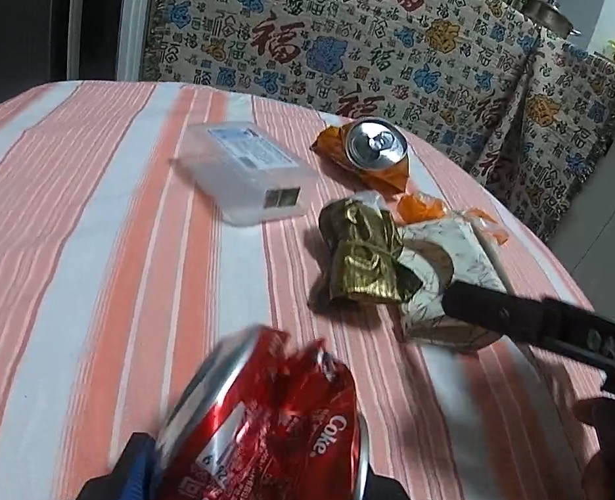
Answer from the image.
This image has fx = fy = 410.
the point at x=439, y=146 vs the point at x=339, y=228 depth delta:
34.9 in
farther from camera (the point at x=7, y=359 vs the point at x=379, y=422):
The point at x=379, y=422
the point at x=180, y=363/the point at x=320, y=476 closer to camera:
The point at x=320, y=476
lens-to-point at x=25, y=305 distance:
5.9 in
